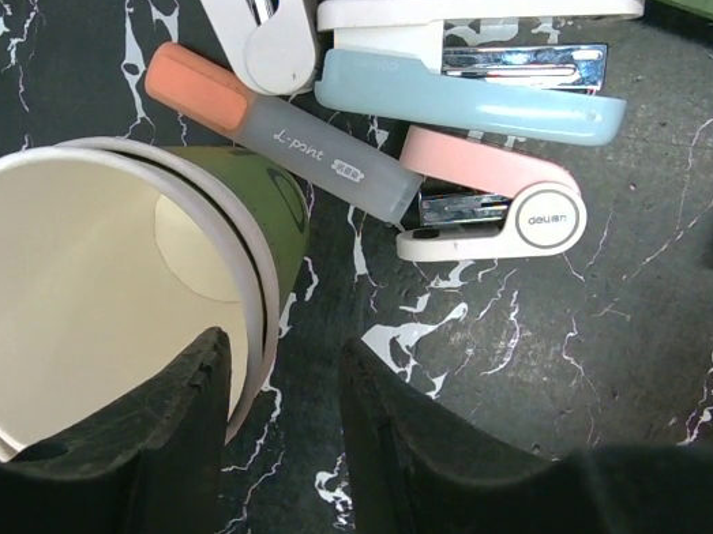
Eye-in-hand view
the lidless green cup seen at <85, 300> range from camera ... 18.0 centimeters.
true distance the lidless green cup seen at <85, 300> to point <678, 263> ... 21.6 centimeters.
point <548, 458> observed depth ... 26.7 centimeters.
